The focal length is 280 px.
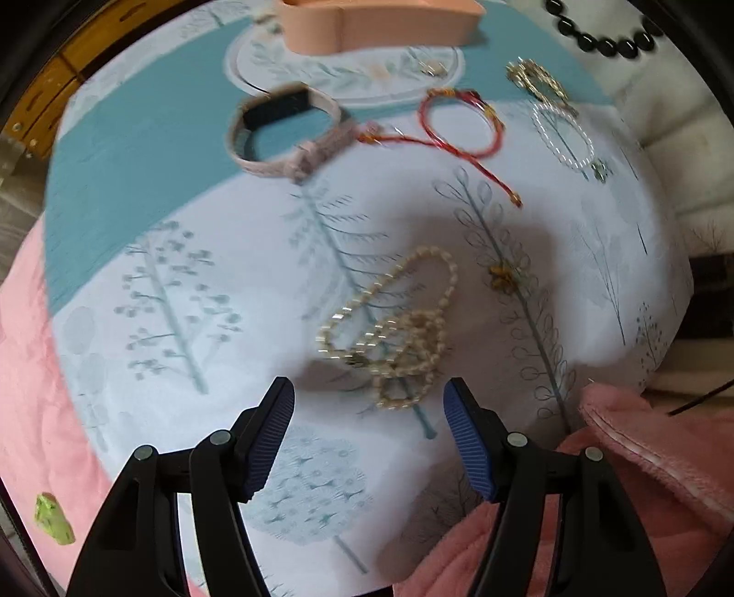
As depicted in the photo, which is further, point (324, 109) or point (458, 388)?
point (324, 109)

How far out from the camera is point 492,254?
149 millimetres

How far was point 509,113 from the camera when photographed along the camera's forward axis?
0.518 ft

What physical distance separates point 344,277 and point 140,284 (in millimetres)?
127

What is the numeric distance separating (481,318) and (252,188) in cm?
14.7

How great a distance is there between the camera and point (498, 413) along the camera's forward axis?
0.474 feet

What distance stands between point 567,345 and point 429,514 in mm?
140

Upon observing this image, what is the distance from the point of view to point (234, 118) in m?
0.121

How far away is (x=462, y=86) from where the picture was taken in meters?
0.156

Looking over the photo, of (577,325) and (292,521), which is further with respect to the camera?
(577,325)

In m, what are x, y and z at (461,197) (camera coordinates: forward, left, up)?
(0.149, -0.056, 0.066)

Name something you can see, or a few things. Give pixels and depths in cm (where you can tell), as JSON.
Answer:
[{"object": "black beads", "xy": [608, 48]}, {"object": "pink blanket", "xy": [27, 367]}, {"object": "small gold charm", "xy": [504, 273], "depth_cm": 14.8}, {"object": "red cord bracelet", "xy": [461, 122]}, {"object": "pink fluffy fabric", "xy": [642, 441]}, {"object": "pink fabric band", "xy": [288, 131]}]

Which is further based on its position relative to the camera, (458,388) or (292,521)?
(292,521)

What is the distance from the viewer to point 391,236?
144mm

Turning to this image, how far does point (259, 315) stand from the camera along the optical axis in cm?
13.7

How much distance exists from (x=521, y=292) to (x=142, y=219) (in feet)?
0.791

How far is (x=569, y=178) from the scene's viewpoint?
15.9 cm

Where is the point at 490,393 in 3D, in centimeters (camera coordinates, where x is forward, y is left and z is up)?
(14.4, -7.1, -4.7)
